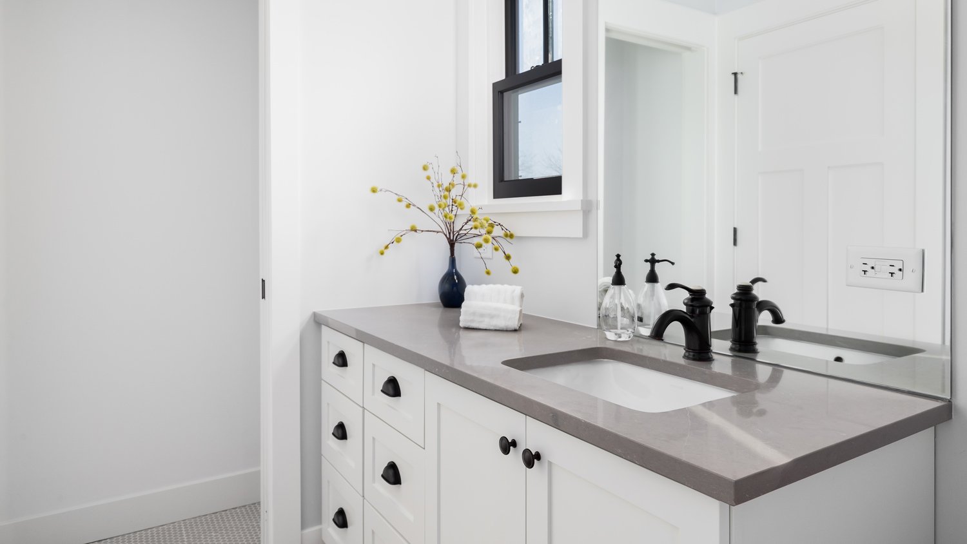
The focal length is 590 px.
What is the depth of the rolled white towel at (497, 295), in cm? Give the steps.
Endpoints: (465, 290), (523, 297)
Real size ≈ 17.2 cm
Size in the image = √((523 - 465)² + (297 - 290)²) = 58 px
Distance = focal length · real size / size in the image = 590 · 17.2 / 58 = 175.0 cm
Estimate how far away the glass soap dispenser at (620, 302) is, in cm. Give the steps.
Endpoints: (618, 253), (618, 341)
Real size ≈ 22.3 cm
Size in the image = 341 - 253 = 88 px
Distance = focal length · real size / size in the image = 590 · 22.3 / 88 = 149.5 cm
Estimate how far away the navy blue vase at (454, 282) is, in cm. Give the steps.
Endpoints: (455, 256), (446, 308)
Real size ≈ 18.4 cm
Size in the image = √((455 - 446)² + (308 - 256)²) = 53 px
Distance = focal length · real size / size in the image = 590 · 18.4 / 53 = 204.8 cm
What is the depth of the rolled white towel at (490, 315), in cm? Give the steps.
Endpoints: (460, 314), (521, 318)
Real size ≈ 17.4 cm
Size in the image = √((521 - 460)² + (318 - 314)²) = 61 px
Distance = focal length · real size / size in the image = 590 · 17.4 / 61 = 168.3 cm
